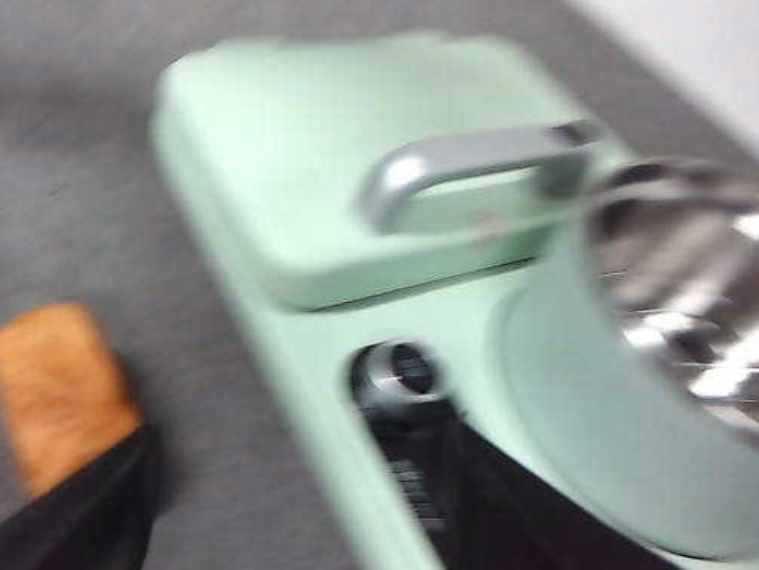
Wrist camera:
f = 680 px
From the wrist cam's viewpoint, getting the tool on the lid @ (x=287, y=125) means going up.
To be in line with the lid @ (x=287, y=125), the fingertips should slide 8 mm left.
To be level with the lid @ (x=287, y=125), the gripper must still advance 257 mm.
